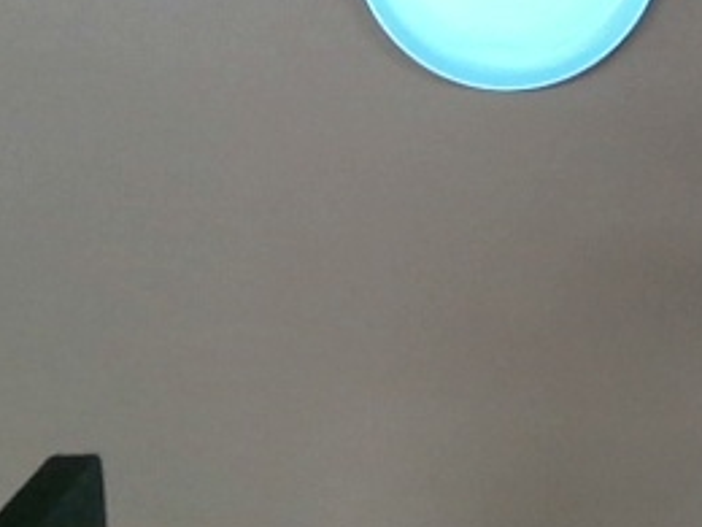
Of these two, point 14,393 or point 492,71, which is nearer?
point 492,71

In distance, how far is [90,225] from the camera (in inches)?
27.67

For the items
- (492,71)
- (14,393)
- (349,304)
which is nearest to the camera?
(492,71)

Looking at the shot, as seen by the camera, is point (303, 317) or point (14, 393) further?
point (14, 393)

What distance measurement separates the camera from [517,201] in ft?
2.15

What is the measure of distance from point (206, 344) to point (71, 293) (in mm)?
94

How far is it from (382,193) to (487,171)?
6.8 centimetres

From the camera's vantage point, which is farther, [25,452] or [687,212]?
[25,452]

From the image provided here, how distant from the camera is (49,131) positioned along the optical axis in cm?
69.0

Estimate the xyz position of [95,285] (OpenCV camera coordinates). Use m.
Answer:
(-0.164, 0.012, 0.713)

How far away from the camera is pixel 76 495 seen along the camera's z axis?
0.495 ft

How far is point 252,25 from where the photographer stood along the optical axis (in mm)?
651

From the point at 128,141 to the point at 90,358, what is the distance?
0.485 ft

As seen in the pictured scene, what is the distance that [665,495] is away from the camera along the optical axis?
69.2 cm

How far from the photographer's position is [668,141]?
0.63 meters

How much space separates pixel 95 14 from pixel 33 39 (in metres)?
0.04

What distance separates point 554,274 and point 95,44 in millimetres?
324

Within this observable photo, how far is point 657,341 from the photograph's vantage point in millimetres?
664

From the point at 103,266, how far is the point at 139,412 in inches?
3.98

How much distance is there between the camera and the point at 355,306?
69.0cm

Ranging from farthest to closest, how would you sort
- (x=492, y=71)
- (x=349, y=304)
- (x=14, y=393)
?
(x=14, y=393)
(x=349, y=304)
(x=492, y=71)

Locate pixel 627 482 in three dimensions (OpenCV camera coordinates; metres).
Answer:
(0.182, 0.142, 0.693)

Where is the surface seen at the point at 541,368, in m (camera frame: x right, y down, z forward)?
(0.124, 0.067, 0.681)
